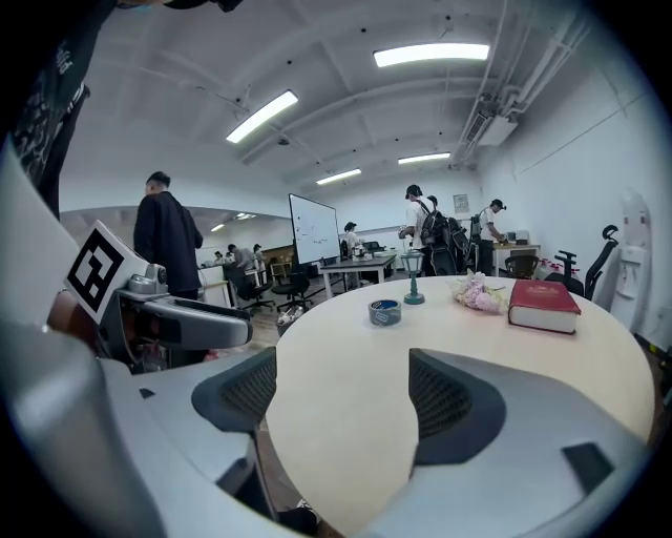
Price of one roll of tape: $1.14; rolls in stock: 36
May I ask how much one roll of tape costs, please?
One roll of tape costs $1.14.
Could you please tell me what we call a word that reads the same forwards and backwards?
A word that reads the same forwards and backwards is called a palindrome.
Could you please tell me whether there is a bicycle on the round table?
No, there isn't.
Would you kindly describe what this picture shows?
A robot gripper with open jaws faces a round, pale table holding a roll of tape, a small lantern, pink flowers and a thick red book, with several people in a busy workspace behind it.
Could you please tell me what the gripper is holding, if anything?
Nothing; it's empty.
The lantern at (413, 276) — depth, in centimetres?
54 cm
